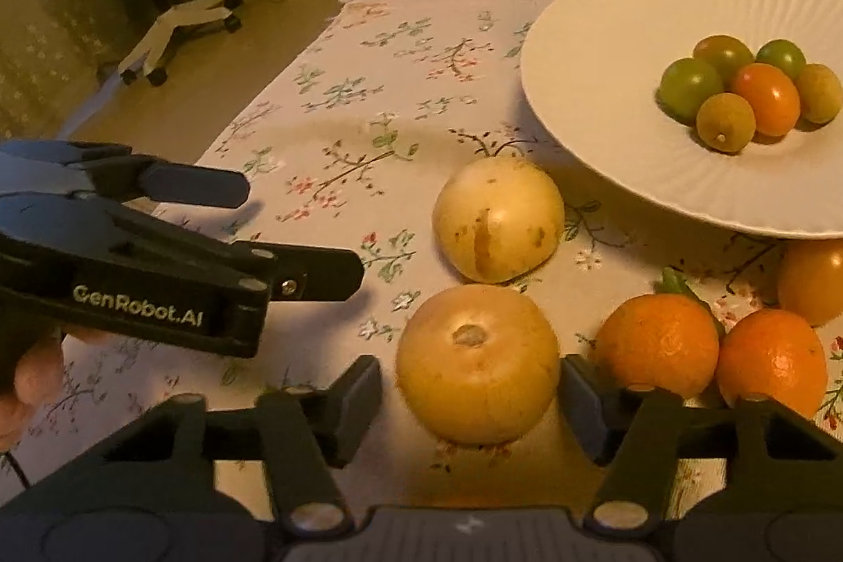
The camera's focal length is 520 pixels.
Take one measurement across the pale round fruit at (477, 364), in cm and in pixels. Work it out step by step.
Physical span ~ 4.7 cm
Edge pixels: (477, 285), (477, 444)
Span in pixels = 444 - 285 = 159 px
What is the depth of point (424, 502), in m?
0.154
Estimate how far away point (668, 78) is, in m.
0.211
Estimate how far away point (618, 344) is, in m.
0.146
